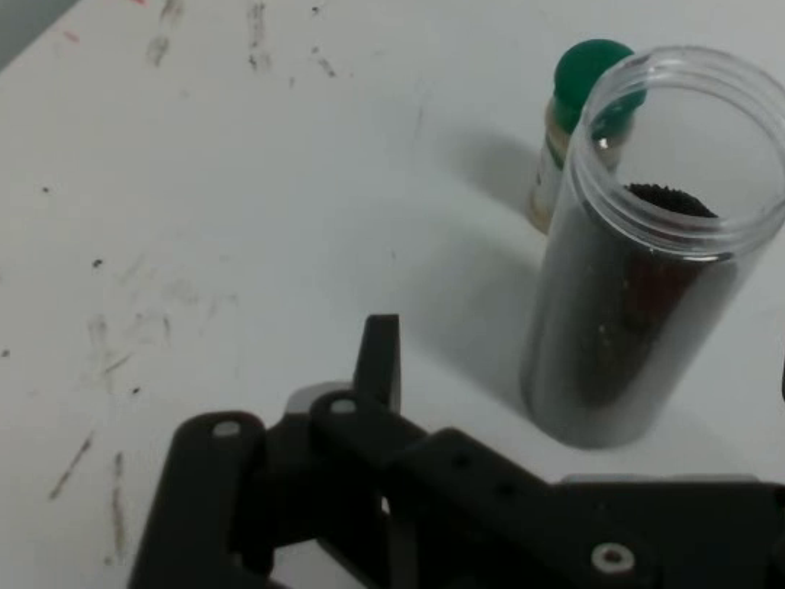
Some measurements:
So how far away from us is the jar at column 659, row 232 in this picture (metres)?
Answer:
0.234
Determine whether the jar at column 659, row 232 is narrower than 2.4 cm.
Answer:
nope
